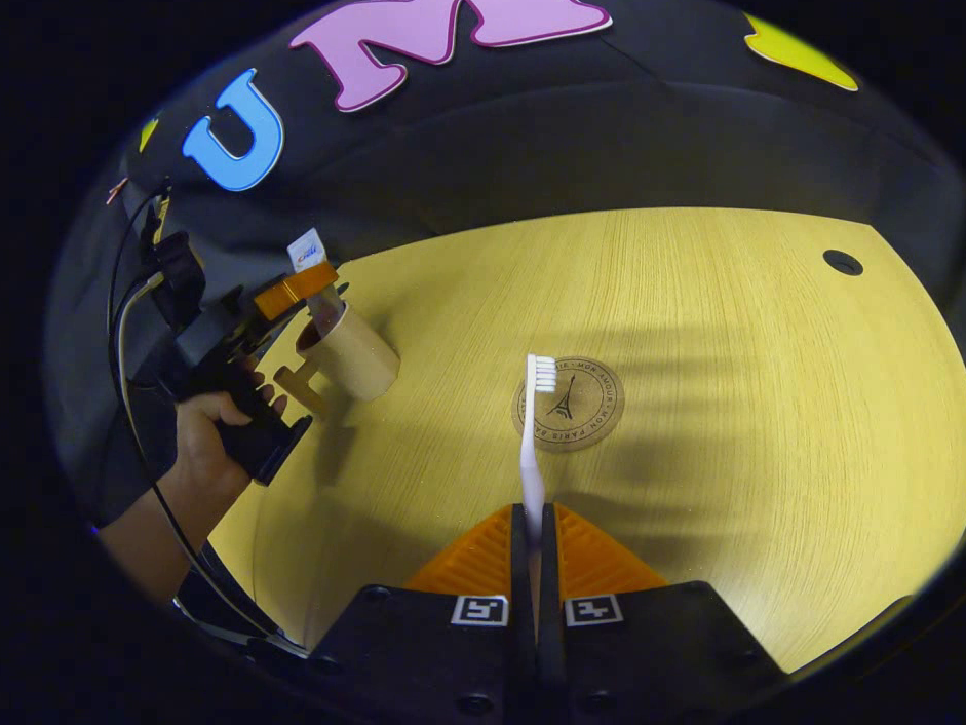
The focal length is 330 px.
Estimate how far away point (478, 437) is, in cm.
26.0
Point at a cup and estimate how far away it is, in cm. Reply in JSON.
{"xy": [351, 353], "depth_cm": 29.2}
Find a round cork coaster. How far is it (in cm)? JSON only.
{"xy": [580, 413], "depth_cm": 24.2}
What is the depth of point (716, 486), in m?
0.171
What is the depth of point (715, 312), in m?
0.261
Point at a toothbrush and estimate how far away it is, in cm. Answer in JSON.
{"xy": [539, 382], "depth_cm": 17.7}
